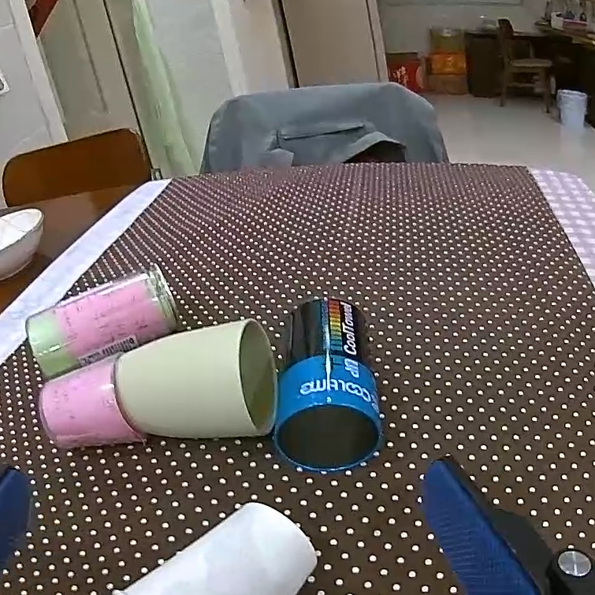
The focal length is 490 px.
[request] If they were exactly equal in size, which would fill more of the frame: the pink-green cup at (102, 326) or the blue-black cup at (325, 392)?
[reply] The blue-black cup
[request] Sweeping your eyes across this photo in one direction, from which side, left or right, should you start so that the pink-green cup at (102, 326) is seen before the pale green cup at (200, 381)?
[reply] Left
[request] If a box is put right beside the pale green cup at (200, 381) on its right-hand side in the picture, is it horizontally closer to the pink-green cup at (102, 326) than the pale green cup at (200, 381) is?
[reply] No
